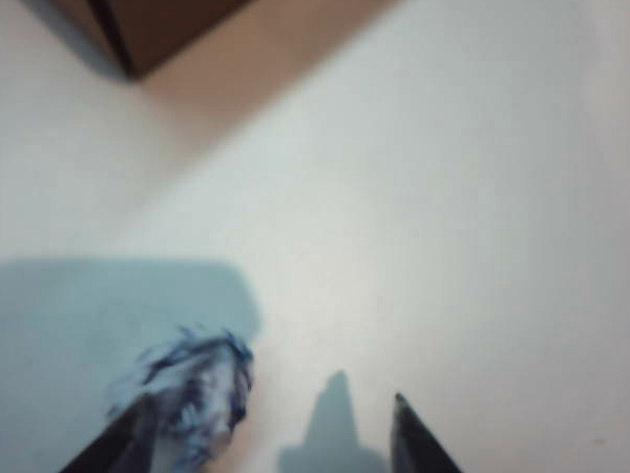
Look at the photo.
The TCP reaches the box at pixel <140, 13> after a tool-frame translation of 0.04 metres left, 0.07 metres up and 0.07 metres forward.
